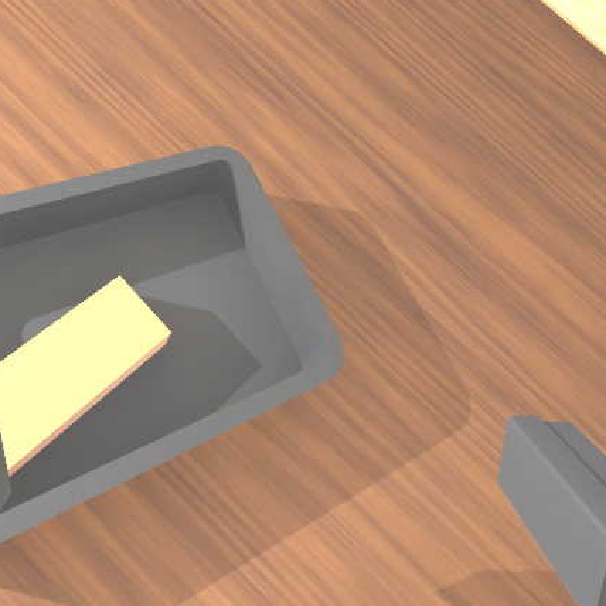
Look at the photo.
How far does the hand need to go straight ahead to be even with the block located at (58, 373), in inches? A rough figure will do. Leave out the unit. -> 2
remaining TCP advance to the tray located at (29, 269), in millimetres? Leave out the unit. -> 88
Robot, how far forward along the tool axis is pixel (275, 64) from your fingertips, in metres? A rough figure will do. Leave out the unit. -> 0.19
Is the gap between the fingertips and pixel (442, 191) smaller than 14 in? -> Yes
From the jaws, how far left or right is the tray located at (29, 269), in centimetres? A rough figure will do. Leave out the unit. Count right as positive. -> -8
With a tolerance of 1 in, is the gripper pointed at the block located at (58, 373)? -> No
